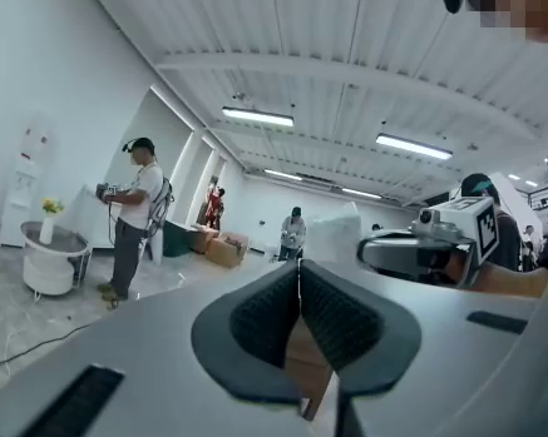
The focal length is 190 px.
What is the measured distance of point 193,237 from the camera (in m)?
4.023

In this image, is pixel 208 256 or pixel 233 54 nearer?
pixel 233 54

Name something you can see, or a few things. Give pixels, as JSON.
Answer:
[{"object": "faint package", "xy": [335, 232]}]

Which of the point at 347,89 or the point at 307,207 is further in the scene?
the point at 307,207

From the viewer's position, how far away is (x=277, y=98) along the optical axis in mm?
2441

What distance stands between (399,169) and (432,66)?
8.724 feet

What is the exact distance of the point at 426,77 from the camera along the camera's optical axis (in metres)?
1.184

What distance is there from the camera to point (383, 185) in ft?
13.781

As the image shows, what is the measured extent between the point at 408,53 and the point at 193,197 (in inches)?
195.16

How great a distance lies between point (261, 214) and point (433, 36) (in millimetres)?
4741

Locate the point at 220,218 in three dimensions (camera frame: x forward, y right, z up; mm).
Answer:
(4914, -1392, -24)

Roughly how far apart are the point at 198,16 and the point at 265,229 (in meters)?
4.472

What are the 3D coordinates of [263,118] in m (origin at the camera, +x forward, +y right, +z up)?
(2.533, -0.180, 1.475)

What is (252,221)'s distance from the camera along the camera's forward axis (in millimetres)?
5015

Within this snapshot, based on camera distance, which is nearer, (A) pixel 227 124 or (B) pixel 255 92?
(B) pixel 255 92

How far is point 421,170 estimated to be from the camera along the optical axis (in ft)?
9.781

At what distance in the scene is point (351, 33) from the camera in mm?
1062

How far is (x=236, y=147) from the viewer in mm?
4722
